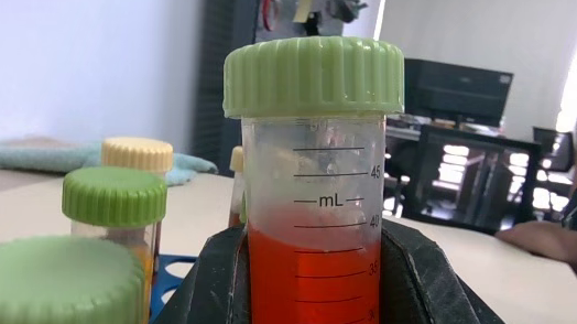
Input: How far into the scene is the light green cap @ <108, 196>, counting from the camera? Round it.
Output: 14 cm.
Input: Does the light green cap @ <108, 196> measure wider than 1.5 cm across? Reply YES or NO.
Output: YES.
